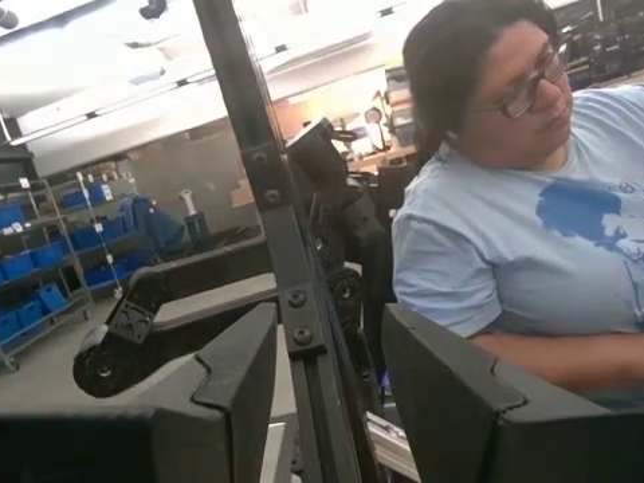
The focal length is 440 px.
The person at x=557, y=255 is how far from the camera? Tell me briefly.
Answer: I'd estimate 57 cm.
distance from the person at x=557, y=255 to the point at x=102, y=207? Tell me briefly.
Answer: They're about 509 cm apart.
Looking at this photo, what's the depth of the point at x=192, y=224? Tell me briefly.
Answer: 479 cm from the camera.
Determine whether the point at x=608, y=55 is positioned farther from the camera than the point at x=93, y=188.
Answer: no
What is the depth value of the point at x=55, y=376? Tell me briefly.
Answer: I'd say 318 cm.
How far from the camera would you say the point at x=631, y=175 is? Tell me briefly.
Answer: Estimated at 60 cm.
